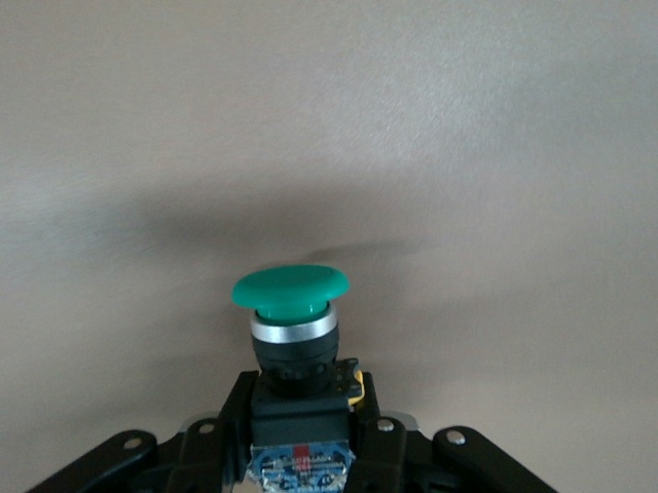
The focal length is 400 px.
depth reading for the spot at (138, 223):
16.4 cm
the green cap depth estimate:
12.2 cm
